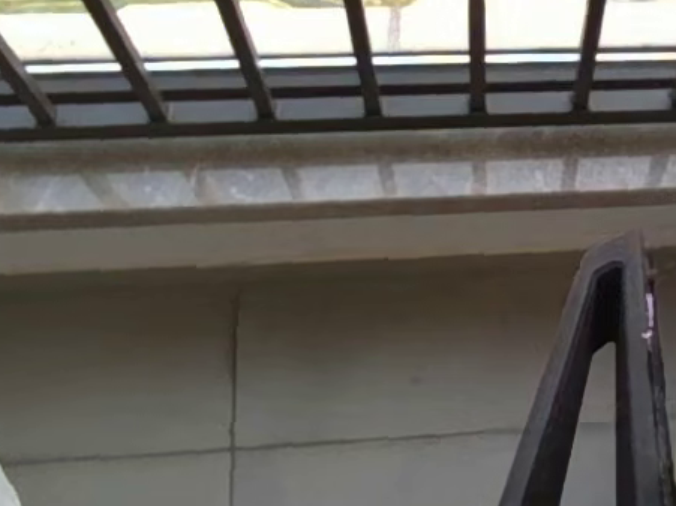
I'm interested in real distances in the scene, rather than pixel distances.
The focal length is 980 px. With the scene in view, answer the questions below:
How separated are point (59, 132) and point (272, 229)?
10.44 inches

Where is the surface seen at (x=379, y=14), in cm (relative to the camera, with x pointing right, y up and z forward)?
(5.0, 25.9, 109.2)

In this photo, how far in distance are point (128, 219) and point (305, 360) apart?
31.7 centimetres

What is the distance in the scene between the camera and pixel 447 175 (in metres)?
1.218

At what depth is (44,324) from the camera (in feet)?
4.879

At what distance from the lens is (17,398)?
145.3cm

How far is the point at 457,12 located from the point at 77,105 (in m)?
0.460

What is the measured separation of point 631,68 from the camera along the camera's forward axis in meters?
1.166

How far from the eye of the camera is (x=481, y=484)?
1324 millimetres

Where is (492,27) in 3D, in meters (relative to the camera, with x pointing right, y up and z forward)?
(0.175, 0.255, 1.105)

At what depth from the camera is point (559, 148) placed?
121.4cm

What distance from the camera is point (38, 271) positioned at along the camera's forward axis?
1.440m

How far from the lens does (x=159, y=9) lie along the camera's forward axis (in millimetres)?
1118

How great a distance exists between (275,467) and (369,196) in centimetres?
41.2

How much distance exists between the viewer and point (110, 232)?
4.411 ft

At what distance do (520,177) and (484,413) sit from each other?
0.357 metres

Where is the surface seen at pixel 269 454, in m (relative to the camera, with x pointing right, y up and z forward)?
(-0.087, -0.275, 1.382)
